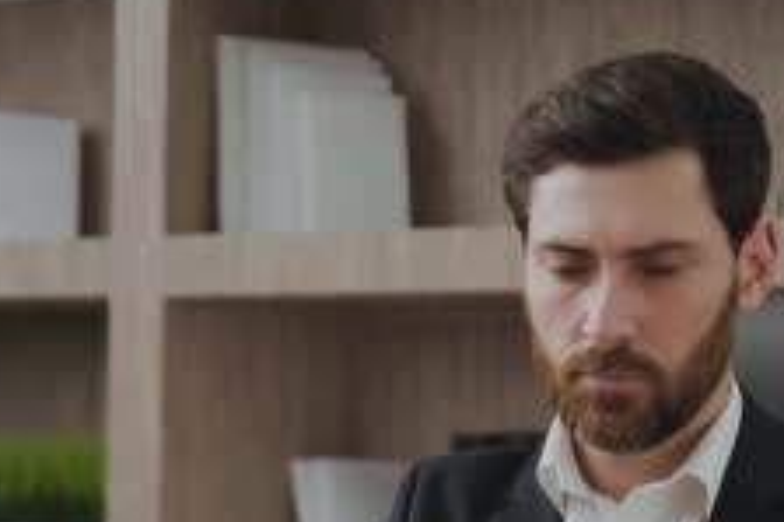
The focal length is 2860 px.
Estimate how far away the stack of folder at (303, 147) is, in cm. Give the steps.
Opposite edges: (314, 44), (314, 232)
Physical size ≈ 23.5 cm
Size in the image = 232 − 44 = 188 px
Depth = focal length × physical size ÷ size in the image = 2860 × 23.5 ÷ 188 = 357.5 cm
